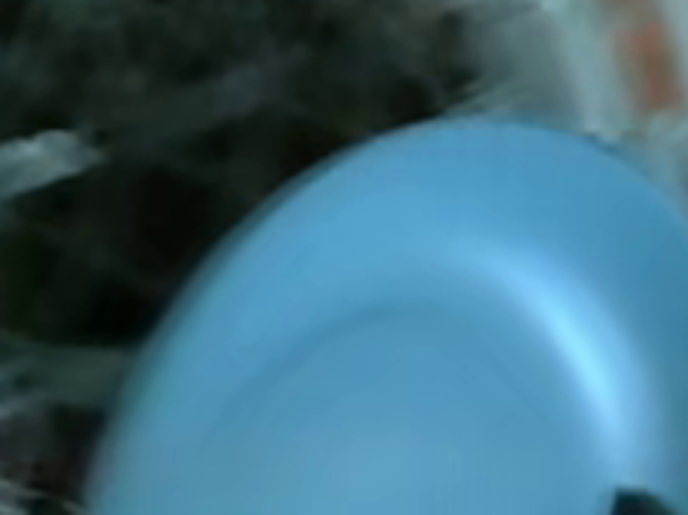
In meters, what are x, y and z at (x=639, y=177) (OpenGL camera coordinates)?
(0.074, 0.020, -0.272)

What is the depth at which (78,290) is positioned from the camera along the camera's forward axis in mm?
318

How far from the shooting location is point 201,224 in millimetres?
341

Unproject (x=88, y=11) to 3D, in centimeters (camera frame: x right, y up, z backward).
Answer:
(-7.8, 7.5, -32.2)

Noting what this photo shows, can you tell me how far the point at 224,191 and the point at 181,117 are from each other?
0.089 ft

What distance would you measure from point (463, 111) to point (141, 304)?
0.147 meters

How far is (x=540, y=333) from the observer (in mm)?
300

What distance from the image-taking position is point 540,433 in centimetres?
30.6

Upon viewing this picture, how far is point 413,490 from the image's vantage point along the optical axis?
0.287 meters

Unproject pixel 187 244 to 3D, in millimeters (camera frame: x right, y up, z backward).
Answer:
(-49, 5, -339)

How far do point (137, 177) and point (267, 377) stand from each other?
0.313 ft

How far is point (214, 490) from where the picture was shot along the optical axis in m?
0.258

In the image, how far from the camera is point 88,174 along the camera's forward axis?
321 millimetres

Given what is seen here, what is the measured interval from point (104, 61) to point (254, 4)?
5.7 cm

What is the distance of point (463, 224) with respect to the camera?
0.277m

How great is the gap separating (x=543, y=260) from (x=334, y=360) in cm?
6.3

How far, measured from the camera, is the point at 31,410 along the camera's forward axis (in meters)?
0.310
